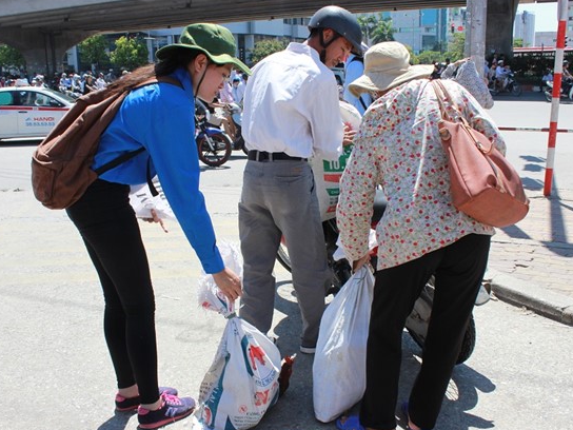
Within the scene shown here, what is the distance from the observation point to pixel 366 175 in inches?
100

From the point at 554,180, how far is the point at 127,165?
713 cm

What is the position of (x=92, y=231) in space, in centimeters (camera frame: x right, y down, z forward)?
(-84, 7, 264)

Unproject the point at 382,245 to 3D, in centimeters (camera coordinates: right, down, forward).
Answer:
(40, 12, 249)

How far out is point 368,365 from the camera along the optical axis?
2695 mm

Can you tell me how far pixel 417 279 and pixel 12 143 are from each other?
55.3ft

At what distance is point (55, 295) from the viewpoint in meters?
4.79

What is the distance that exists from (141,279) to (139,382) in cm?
52

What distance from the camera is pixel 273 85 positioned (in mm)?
3132

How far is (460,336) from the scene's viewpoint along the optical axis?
8.78 feet

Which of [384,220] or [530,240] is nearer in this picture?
[384,220]

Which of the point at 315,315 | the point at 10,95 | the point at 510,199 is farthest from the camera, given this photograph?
the point at 10,95

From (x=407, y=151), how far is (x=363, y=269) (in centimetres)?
69

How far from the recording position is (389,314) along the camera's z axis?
257cm

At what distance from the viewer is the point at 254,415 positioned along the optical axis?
2824 millimetres

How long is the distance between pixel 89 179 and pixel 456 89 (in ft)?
5.17

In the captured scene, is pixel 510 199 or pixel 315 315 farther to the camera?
pixel 315 315

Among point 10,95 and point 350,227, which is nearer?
point 350,227

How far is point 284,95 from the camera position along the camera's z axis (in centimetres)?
309

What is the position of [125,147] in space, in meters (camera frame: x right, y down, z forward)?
(-0.67, -0.28, 2.54)

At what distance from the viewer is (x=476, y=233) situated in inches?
96.3

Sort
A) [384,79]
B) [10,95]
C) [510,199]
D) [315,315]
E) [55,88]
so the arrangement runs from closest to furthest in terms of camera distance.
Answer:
[510,199], [384,79], [315,315], [10,95], [55,88]

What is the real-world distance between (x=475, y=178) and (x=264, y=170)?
4.27ft
